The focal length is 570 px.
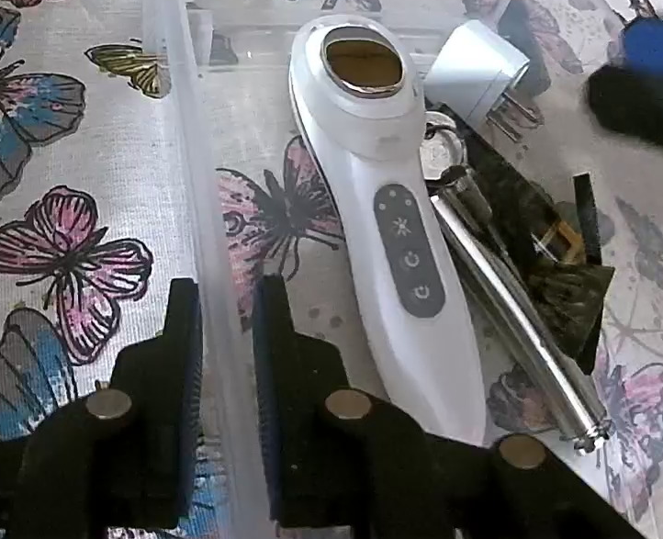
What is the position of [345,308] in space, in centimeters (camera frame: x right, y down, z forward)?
(0.5, 1.2, 17.8)

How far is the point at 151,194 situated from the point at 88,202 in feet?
0.068

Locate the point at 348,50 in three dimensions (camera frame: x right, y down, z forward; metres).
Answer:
(0.007, -0.070, 0.172)

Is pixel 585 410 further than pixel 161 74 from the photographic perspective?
No

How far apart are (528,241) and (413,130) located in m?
0.062

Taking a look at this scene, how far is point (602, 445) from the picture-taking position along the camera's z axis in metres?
0.183

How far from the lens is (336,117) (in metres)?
0.167

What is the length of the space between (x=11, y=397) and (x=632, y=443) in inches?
8.23

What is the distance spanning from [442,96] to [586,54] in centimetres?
6.4

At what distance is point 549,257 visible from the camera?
0.196m

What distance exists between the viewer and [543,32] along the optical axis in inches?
8.46

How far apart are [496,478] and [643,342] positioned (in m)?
0.165

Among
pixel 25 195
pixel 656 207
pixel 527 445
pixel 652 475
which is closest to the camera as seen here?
pixel 527 445

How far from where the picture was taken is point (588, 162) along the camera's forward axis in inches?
9.60

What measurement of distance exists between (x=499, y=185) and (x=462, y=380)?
0.077m

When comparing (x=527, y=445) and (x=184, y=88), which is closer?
(x=527, y=445)

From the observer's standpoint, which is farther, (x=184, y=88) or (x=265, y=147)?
(x=265, y=147)

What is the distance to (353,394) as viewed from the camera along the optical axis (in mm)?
86

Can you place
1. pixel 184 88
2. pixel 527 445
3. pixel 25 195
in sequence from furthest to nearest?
pixel 25 195, pixel 184 88, pixel 527 445

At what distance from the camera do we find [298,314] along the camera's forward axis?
0.569 ft

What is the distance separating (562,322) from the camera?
0.181 metres

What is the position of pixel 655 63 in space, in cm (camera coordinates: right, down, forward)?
(9.9, -5.4, 14.0)

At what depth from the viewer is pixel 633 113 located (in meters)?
0.122
